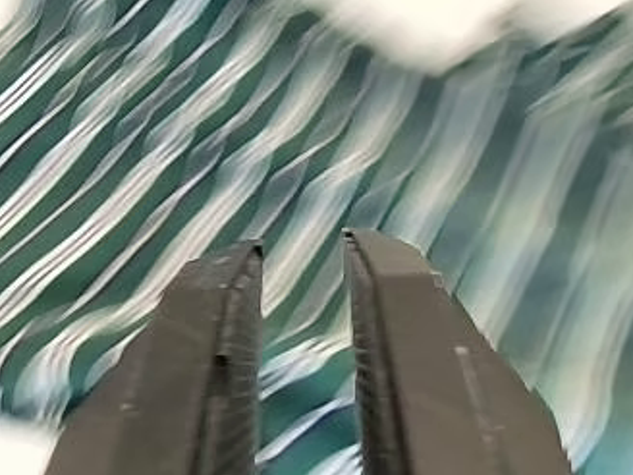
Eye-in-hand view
Input: farther from camera: the spot at column 134, row 369 or the spot at column 386, row 85?
Output: the spot at column 386, row 85
Input: farther from camera: the spot at column 103, row 273 or the spot at column 220, row 425?
Output: the spot at column 103, row 273
Input: farther from camera: the spot at column 176, row 240 or the spot at column 33, row 85?
Output: the spot at column 33, row 85
Input: Tell me the distance from the camera to the spot at column 224, row 226. Roughly is fine.
Output: 25 centimetres
